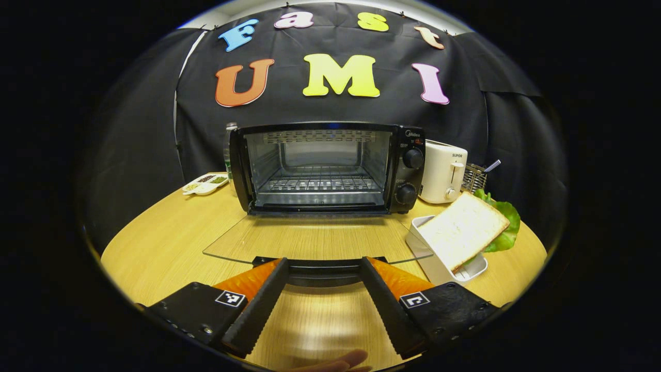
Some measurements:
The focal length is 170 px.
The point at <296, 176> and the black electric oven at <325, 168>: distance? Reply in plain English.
9.8 centimeters
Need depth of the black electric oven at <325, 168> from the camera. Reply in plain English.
It's 47.0 centimeters away.
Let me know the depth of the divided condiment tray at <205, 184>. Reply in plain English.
42.4 centimeters or so.
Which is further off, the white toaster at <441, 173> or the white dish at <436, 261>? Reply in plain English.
Looks like the white toaster.
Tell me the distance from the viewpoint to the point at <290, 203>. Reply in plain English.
Somewhere near 30.0 centimeters.
